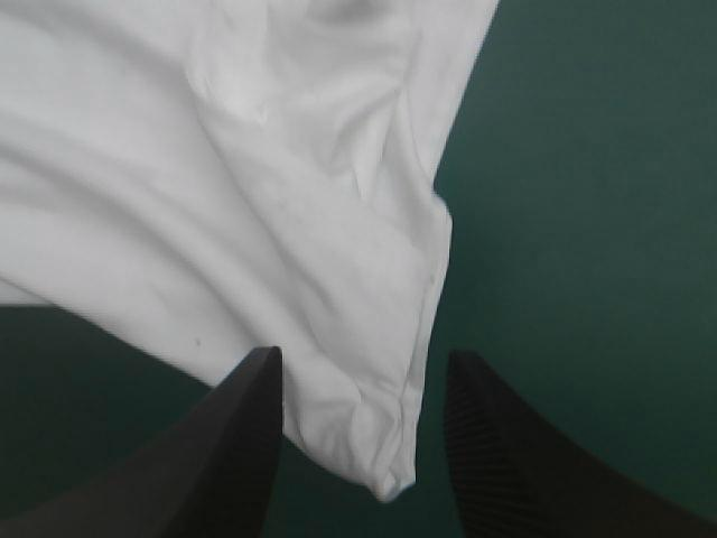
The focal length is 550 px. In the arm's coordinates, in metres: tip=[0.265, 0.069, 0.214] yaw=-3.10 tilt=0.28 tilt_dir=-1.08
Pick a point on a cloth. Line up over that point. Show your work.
Cloth: pixel (132, 112)
Going straight down, the gripper lands at: (395, 285)
Gap right in the image ≈ -0.125 m
Gap up in the image ≈ 0.074 m
Image right, in the arm's axes = (cos(yaw), sin(yaw)) = (cos(-3.10), sin(-3.10)) = (-0.999, -0.042)
Image up, in the arm's axes = (-sin(yaw), cos(yaw)) = (0.042, -0.999)
Move = gap right × image right + gap up × image up = -0.125 × (-0.999, -0.042) + 0.074 × (0.042, -0.999) = (0.128, -0.069) m
Target = tip + move = (0.265, 0.069) + (0.128, -0.069) = (0.393, 0.000) m
Distance to move = √(0.128² + (-0.069)²) = 0.145 m
Lined up already (within 0.02 m)? 0.145 ≥ 0.02, so no
